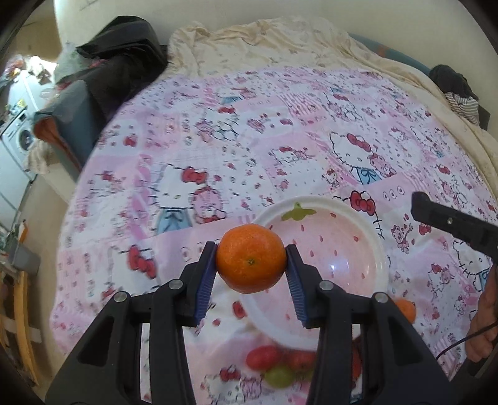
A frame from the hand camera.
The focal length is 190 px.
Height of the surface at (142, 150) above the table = 2.9 centimeters
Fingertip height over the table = 9.6 centimeters
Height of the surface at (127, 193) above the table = 3.2 centimeters
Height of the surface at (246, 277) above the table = 12.2 centimeters
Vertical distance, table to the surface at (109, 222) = 3.5 centimeters
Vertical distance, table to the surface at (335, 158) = 0.0 centimeters
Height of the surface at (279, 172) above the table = 0.0 centimeters
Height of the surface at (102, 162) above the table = 5.6 centimeters
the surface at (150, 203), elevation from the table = 1.5 centimeters
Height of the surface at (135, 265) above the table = 2.3 centimeters
